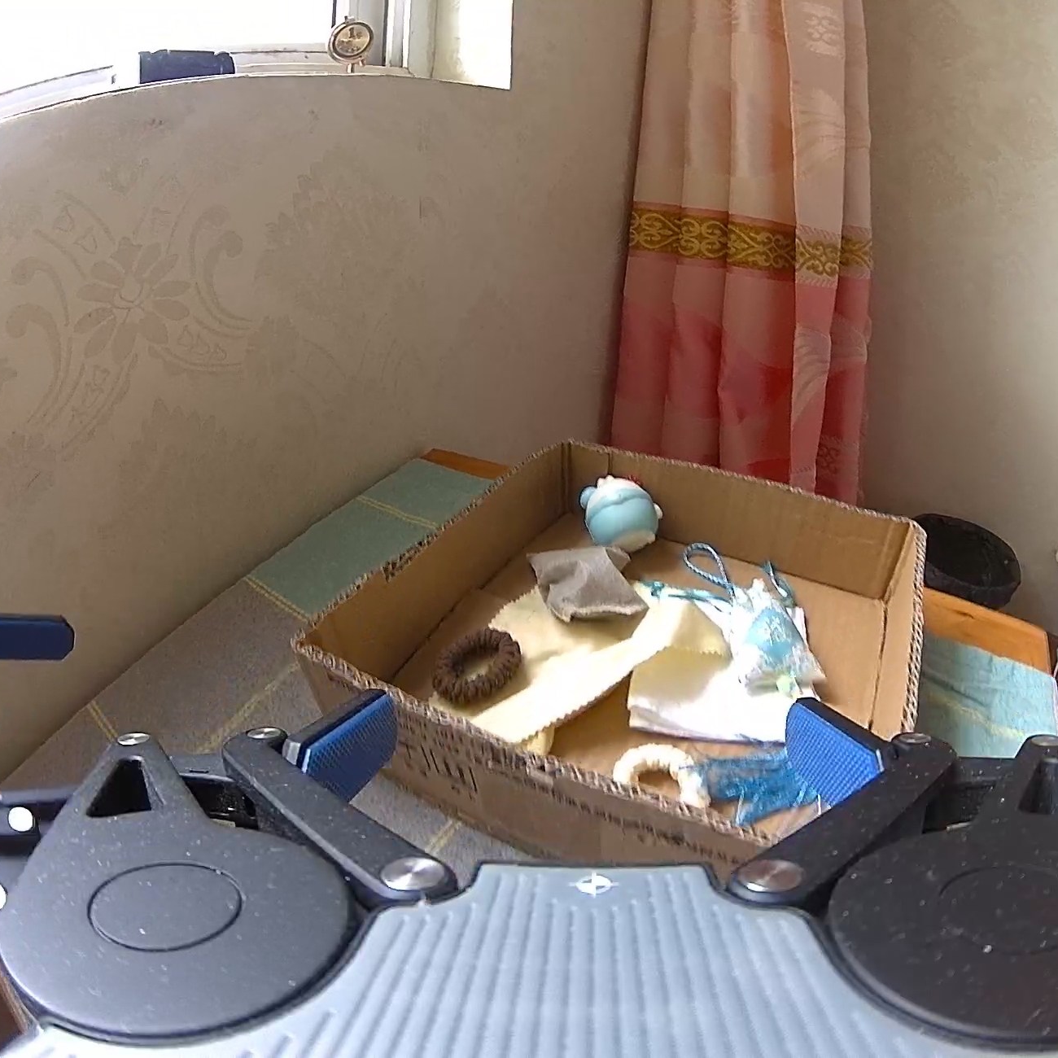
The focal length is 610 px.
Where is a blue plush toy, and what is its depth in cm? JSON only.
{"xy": [618, 511], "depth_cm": 38.1}
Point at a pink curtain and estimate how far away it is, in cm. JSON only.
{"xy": [745, 286], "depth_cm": 70.5}
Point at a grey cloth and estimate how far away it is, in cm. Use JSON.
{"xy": [586, 584], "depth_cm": 32.9}
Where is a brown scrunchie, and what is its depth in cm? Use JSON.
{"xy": [478, 666], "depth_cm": 31.2}
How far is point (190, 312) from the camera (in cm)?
31.0
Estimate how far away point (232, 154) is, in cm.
28.0
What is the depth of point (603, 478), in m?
0.417
